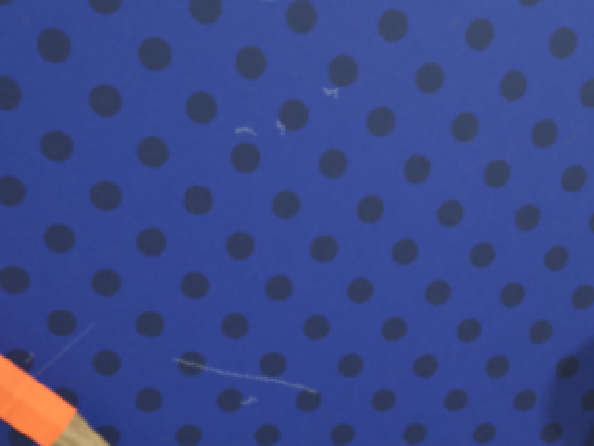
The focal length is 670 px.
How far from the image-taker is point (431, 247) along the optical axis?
5.65 inches

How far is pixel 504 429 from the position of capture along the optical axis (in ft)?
0.517

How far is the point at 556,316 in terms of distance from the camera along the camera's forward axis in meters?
0.153

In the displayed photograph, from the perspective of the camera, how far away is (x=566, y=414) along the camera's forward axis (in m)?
0.160
